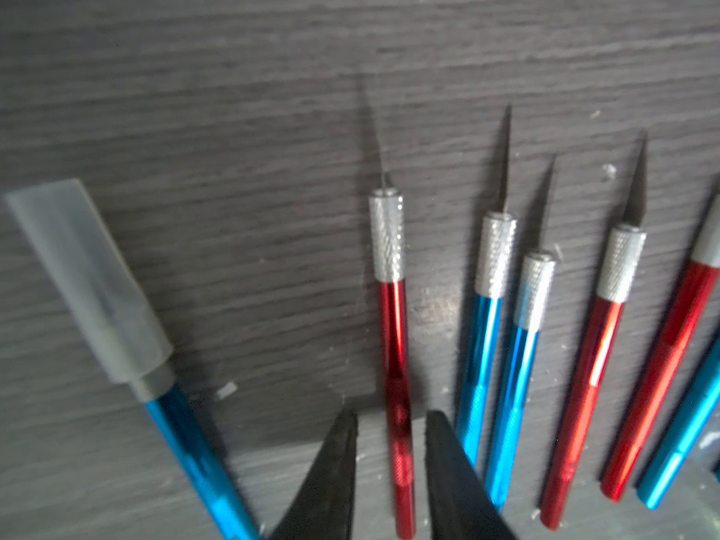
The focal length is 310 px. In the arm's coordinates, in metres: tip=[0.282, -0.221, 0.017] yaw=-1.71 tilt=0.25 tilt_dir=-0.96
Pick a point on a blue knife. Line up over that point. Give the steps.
Blue knife: pixel (195, 450)
Going straight down, the gripper lands at: (386, 432)
Offset right in the image: about -0.051 m
Offset up in the image: about 0.006 m, after correcting for the viewing angle (in raw pixels, the point is below the landing spot)
Image right, in the arm's axes = (cos(yaw), sin(yaw)) = (cos(-1.71), sin(-1.71)) = (-0.139, -0.990)
Image up, in the arm's axes = (-sin(yaw), cos(yaw)) = (0.990, -0.139)
Move = offset right * image right + offset up * image up = -0.051 * (-0.139, -0.990) + 0.006 * (0.990, -0.139) = (0.013, 0.050) m
New position = tip + move = (0.282, -0.221) + (0.013, 0.050) = (0.295, -0.171) m
Distance to move = sqrt(0.013^2 + 0.050^2) = 0.052 m
Lined up already (within 0.02 m)? 0.052 >= 0.02, so no
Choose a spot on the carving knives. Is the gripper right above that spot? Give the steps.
Carving knives: pixel (600, 355)
Going straight down, the gripper lands at: (386, 432)
Offset right in the image: about 0.067 m
Offset up in the image: about 0.020 m
Image right, in the arm's axes = (cos(yaw), sin(yaw)) = (cos(-1.71), sin(-1.71)) = (-0.139, -0.990)
Image up, in the arm's axes = (-sin(yaw), cos(yaw)) = (0.990, -0.139)
Move = offset right * image right + offset up * image up = 0.067 * (-0.139, -0.990) + 0.020 * (0.990, -0.139) = (0.010, -0.069) m
New position = tip + move = (0.282, -0.221) + (0.010, -0.069) = (0.292, -0.290) m
Distance to move = sqrt(0.010^2 + (-0.069)^2) = 0.070 m
Lined up (within 0.02 m)? 0.070 >= 0.02, so no
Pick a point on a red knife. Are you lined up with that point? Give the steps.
Red knife: pixel (397, 374)
Going straight down, the gripper lands at: (386, 432)
Offset right in the image: about 0.002 m
Offset up in the image: about 0.022 m
Image right, in the arm's axes = (cos(yaw), sin(yaw)) = (cos(-1.71), sin(-1.71)) = (-0.139, -0.990)
Image up, in the arm's axes = (-sin(yaw), cos(yaw)) = (0.990, -0.139)
Move = offset right * image right + offset up * image up = 0.002 * (-0.139, -0.990) + 0.022 * (0.990, -0.139) = (0.022, -0.005) m
New position = tip + move = (0.282, -0.221) + (0.022, -0.005) = (0.304, -0.226) m
Distance to move = sqrt(0.022^2 + (-0.005)^2) = 0.023 m
Lined up (within 0.02 m)? 0.023 >= 0.02, so no
